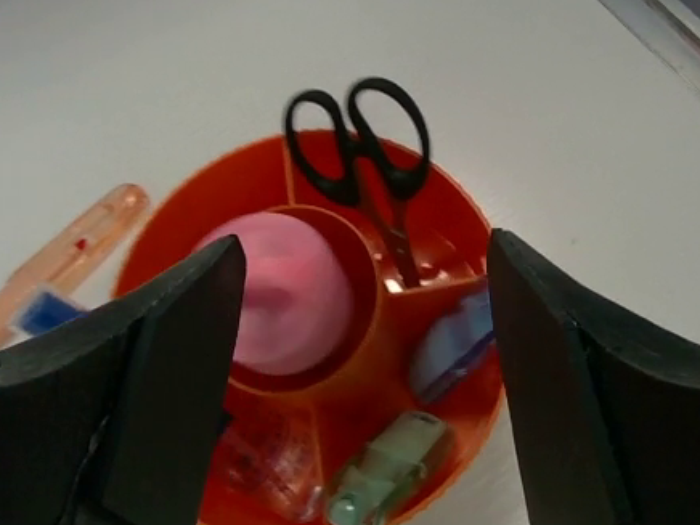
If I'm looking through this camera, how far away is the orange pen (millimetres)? about 340 millimetres
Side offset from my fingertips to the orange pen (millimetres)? 157 millimetres to the left
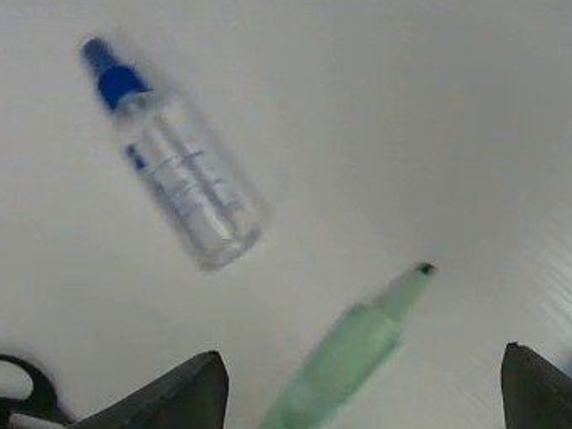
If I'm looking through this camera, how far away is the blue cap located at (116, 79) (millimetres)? about 316 millimetres
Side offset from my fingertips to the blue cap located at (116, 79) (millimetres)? 123 millimetres to the left
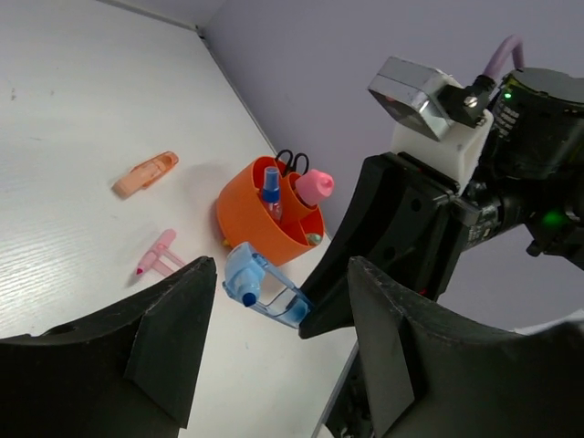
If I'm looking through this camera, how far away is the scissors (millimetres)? about 533 millimetres
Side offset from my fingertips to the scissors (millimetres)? 1 millimetre to the right
